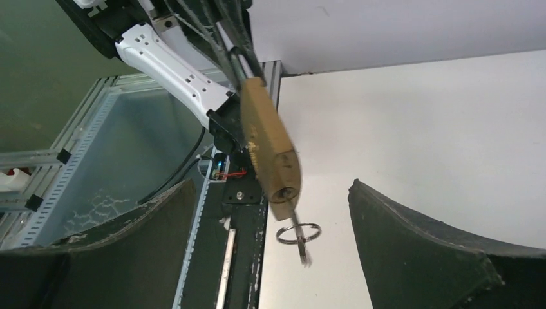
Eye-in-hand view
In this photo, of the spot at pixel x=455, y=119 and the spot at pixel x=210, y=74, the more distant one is the spot at pixel x=210, y=74.
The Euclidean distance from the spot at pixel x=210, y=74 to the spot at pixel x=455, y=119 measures 55.5 cm.
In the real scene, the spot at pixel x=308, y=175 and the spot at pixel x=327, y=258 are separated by 15.1 cm, point to point.
